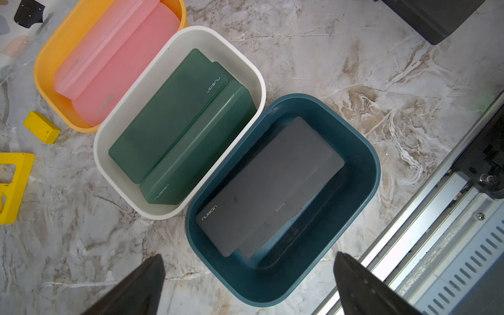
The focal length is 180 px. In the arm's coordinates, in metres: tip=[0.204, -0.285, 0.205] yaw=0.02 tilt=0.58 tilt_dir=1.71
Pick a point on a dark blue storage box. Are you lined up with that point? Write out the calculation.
Dark blue storage box: pixel (261, 278)
Spot straight below the gripper: (257, 216)
Error right in the picture ≈ 0.003 m
Error up in the picture ≈ -0.088 m
Picture right, in the arm's axes = (cos(yaw), sin(yaw)) = (cos(0.02), sin(0.02)) = (1.000, 0.020)
Picture up, in the arm's axes = (-sin(yaw), cos(yaw)) = (-0.020, 1.000)
Move = error right * picture right + error up * picture up = 0.003 * (1.000, 0.020) + (-0.088) * (-0.020, 1.000) = (0.005, -0.088) m
Goal = tip + move = (0.204, -0.285) + (0.005, -0.088) = (0.209, -0.373) m
Distance to move = sqrt(0.005^2 + (-0.088)^2) = 0.088 m
Lined up (within 0.02 m)? 0.088 >= 0.02, so no
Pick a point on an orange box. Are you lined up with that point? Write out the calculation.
Orange box: pixel (88, 11)
Spot straight below the gripper: (257, 216)
Error right in the picture ≈ -0.266 m
Error up in the picture ≈ 0.298 m
Picture right, in the arm's axes = (cos(yaw), sin(yaw)) = (cos(0.02), sin(0.02)) = (1.000, 0.020)
Picture up, in the arm's axes = (-sin(yaw), cos(yaw)) = (-0.020, 1.000)
Move = error right * picture right + error up * picture up = -0.266 * (1.000, 0.020) + 0.298 * (-0.020, 1.000) = (-0.272, 0.293) m
Goal = tip + move = (0.204, -0.285) + (-0.272, 0.293) = (-0.068, 0.008) m
Distance to move = sqrt((-0.272)^2 + 0.293^2) = 0.400 m
Lined up (within 0.02 m)? 0.400 >= 0.02, so no
